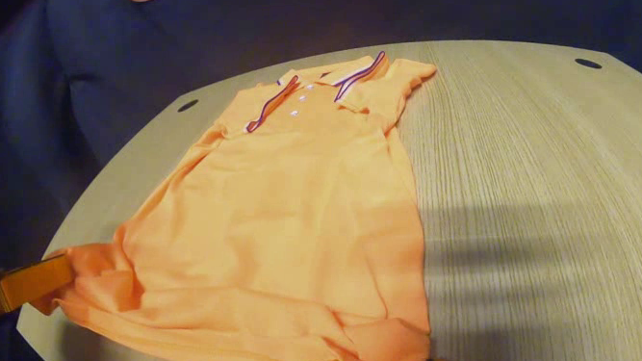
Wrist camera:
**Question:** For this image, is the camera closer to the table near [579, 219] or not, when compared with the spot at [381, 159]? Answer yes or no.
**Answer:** yes

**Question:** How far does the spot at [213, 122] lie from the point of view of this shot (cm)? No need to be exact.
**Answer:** About 47 centimetres.

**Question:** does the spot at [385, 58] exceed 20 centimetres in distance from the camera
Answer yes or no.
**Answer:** yes

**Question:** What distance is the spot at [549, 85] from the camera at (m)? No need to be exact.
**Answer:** Approximately 0.31 metres.

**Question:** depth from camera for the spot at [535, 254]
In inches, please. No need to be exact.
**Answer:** Estimated at 6 inches.

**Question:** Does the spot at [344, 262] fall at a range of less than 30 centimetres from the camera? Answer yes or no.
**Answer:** yes

